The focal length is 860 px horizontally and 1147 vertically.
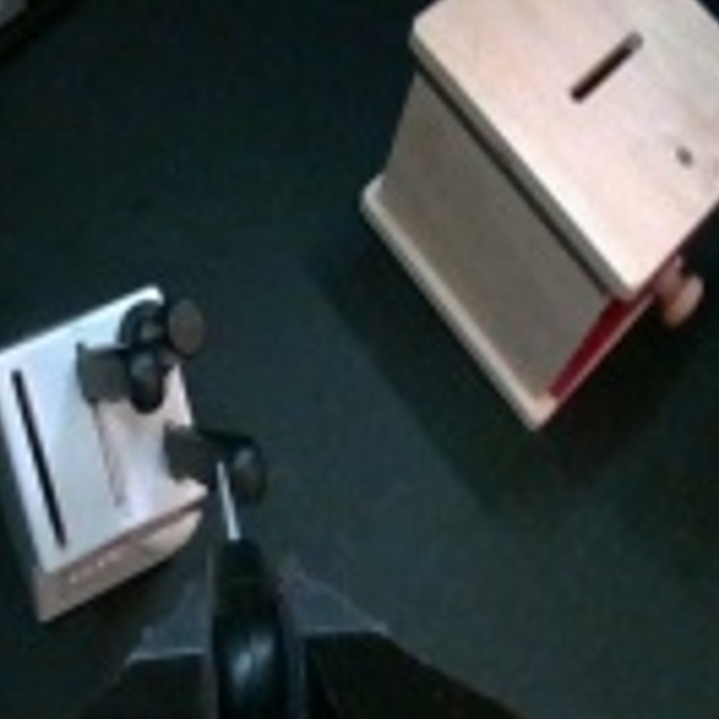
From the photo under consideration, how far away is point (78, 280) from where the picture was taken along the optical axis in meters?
0.474

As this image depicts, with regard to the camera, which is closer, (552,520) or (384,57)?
(552,520)

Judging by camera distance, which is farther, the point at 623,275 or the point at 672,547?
the point at 672,547

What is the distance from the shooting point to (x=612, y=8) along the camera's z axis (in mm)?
480

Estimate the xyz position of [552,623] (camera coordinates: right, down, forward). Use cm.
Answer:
(10.0, 10.4, 45.7)

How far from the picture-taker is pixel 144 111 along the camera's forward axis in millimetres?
530

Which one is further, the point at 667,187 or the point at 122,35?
the point at 122,35

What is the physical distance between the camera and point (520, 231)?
17.91 inches

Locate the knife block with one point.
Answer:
(89, 454)

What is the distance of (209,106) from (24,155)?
117mm

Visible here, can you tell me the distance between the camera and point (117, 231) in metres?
0.492

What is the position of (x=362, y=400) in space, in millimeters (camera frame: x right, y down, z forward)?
(1, 18, 484)

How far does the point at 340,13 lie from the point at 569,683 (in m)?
0.356

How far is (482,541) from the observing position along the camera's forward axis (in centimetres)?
46.7

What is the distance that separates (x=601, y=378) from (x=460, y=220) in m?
0.117

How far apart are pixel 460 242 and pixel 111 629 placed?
0.806 feet

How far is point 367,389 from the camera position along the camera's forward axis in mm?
488

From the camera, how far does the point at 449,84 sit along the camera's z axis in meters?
0.441
